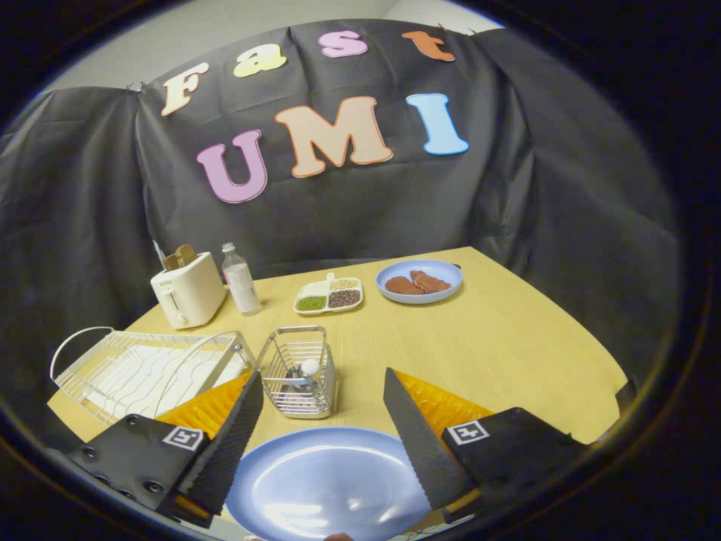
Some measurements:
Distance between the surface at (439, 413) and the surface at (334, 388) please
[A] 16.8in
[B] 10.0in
[B]
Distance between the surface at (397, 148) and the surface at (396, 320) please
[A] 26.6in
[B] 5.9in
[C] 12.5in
[A]
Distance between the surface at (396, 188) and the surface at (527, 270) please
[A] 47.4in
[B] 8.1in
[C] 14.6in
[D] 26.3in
[D]
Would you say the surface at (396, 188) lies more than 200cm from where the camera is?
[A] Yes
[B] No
[B]
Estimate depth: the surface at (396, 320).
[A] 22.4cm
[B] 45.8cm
[B]
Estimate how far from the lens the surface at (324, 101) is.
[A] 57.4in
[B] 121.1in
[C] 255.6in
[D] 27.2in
[D]
